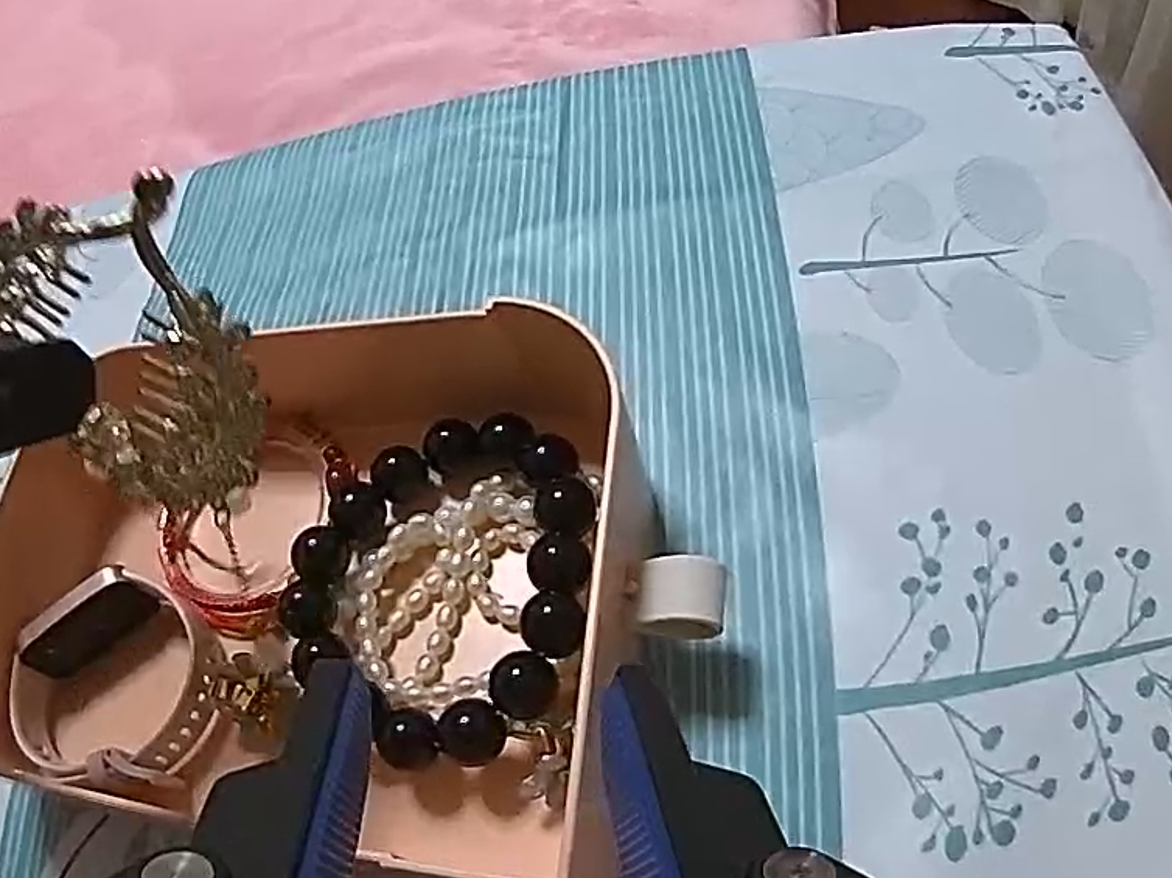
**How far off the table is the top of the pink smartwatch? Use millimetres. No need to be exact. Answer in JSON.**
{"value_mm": 26}

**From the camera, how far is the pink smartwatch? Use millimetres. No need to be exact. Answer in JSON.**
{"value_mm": 253}

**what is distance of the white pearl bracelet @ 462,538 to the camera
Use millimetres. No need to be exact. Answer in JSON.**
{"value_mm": 245}

